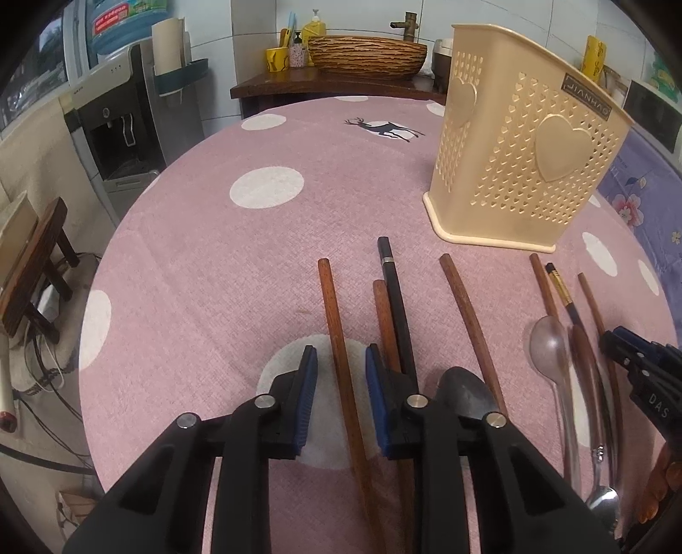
- how far away is the brown chopstick at pixel (341, 350) from the camera in this shot
Answer in metres.
= 0.130
- Is point (428, 365) more than 0.07 m from where the picture was taken? Return a boolean.
= True
- What is the distance between the camera and the metal spoon at pixel (466, 394)? Answer in metres.
= 0.100
- Let me know how far beyond point (273, 406) the round table at pixel (204, 239) sits along the viewing direction. Answer in metres.
= 0.105
- What depth would a depth sensor at the camera report for the cream perforated utensil holder at pixel (524, 158)? Answer in metres.
= 0.118
- How far is point (357, 281) from me, looking through this camera? Answer in metres.
= 0.160
- checking depth order, point (506, 98) or point (138, 148) nearer the camera?
= point (506, 98)
